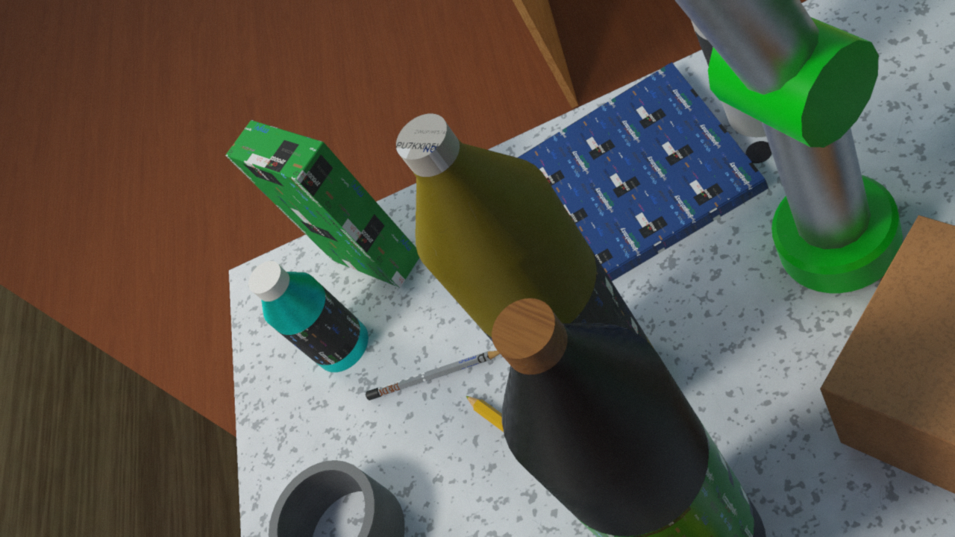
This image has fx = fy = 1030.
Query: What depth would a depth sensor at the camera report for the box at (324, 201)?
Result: 81.8 centimetres.
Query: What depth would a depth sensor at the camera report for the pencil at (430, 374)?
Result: 84.5 centimetres.
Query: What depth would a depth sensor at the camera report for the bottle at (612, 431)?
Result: 47.7 centimetres.
